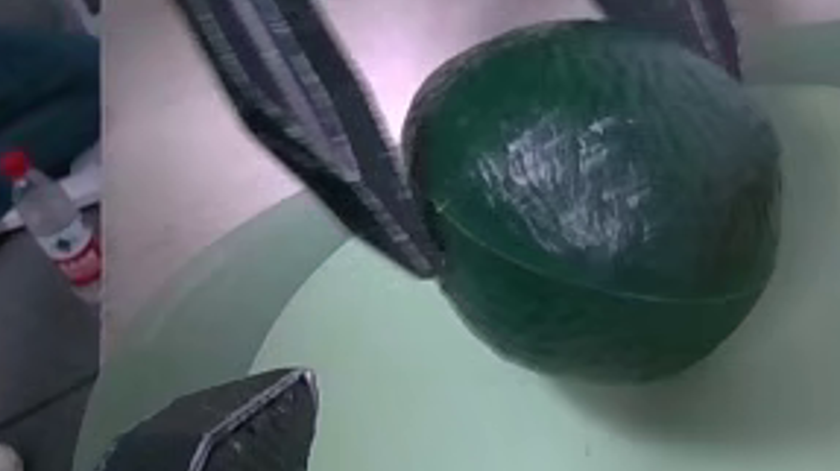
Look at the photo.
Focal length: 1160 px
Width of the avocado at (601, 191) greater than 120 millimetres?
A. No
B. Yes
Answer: A
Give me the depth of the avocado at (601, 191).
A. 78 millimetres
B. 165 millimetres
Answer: B
